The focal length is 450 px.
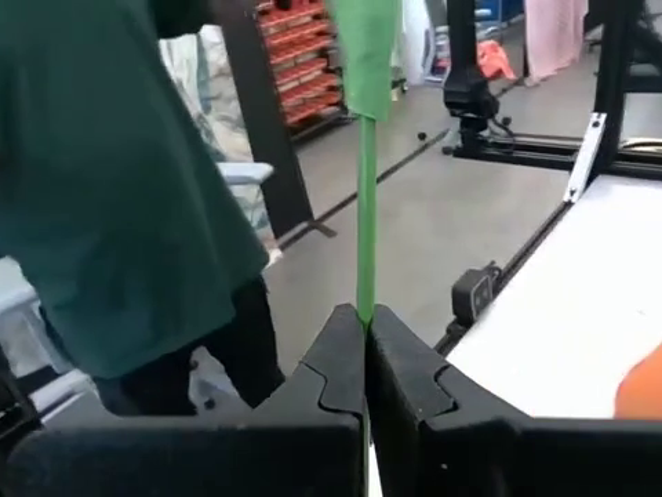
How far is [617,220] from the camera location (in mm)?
661

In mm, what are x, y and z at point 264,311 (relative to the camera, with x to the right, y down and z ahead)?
(-135, 126, 891)

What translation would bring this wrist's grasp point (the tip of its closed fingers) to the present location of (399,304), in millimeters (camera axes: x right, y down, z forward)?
(297, 231, 1896)

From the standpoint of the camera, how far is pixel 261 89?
230.2cm

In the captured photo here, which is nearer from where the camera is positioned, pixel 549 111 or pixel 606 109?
pixel 606 109

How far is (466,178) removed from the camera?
297.6 centimetres

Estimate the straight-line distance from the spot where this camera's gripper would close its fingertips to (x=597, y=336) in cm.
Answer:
47.7

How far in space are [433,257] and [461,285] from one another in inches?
70.66

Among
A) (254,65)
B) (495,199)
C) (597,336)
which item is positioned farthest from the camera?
(495,199)

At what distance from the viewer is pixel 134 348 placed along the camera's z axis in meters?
0.698

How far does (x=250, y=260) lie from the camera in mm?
804

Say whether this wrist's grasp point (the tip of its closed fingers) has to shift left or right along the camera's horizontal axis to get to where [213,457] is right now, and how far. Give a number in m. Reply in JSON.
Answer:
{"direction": "left", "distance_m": 0.017}

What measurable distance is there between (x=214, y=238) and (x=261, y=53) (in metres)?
1.825

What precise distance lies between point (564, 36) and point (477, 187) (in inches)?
102.08

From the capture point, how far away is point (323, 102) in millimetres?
4269

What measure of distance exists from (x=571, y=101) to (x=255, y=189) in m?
2.930

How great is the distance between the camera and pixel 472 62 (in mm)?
898

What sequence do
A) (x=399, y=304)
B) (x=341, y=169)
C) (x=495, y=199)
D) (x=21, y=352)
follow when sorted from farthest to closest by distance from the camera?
(x=341, y=169)
(x=495, y=199)
(x=399, y=304)
(x=21, y=352)

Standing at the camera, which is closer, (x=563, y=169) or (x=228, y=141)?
(x=563, y=169)

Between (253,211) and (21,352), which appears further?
(253,211)

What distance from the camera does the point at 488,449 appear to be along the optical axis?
4.3 centimetres

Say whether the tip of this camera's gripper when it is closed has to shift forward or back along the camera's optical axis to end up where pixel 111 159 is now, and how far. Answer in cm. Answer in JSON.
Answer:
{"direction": "forward", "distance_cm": 44.8}

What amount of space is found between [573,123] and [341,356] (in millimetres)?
3855

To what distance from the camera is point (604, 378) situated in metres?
0.439

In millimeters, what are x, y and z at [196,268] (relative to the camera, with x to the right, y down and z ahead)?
(-215, 32, 704)

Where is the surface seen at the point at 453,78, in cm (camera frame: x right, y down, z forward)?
(24.5, -34.3, 90.4)

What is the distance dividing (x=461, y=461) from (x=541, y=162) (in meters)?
0.906
